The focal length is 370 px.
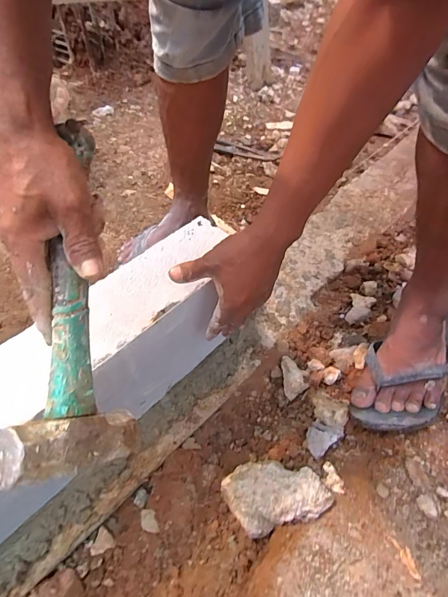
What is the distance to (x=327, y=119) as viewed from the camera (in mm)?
299

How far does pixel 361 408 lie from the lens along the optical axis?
0.509 metres

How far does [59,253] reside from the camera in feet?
0.952

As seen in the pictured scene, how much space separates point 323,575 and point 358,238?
2.174ft

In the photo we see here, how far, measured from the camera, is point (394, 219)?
889mm

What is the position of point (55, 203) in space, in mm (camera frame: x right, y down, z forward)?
(-123, -69, 266)

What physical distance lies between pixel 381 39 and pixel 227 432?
20.28 inches

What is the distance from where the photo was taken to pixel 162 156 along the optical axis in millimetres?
981

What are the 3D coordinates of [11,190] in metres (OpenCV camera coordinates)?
(-0.152, -0.077, 0.262)

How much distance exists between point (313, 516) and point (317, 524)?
0.52 inches

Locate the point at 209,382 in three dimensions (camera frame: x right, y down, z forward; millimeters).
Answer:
(-22, 131, 572)

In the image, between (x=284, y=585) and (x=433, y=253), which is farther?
(x=433, y=253)

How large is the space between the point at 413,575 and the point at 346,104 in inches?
17.48

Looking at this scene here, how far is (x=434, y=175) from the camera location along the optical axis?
40.8 centimetres

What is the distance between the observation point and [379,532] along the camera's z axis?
1.308 ft

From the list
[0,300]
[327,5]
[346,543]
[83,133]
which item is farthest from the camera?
[327,5]

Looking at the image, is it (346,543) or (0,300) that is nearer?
(346,543)

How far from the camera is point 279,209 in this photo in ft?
1.158

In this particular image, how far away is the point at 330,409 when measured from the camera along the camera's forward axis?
54.0 centimetres

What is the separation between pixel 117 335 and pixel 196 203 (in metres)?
0.379

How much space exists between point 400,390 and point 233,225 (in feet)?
1.699

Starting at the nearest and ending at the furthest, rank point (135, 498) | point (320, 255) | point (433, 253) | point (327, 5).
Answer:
point (433, 253) < point (135, 498) < point (320, 255) < point (327, 5)

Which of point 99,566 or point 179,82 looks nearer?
point 99,566
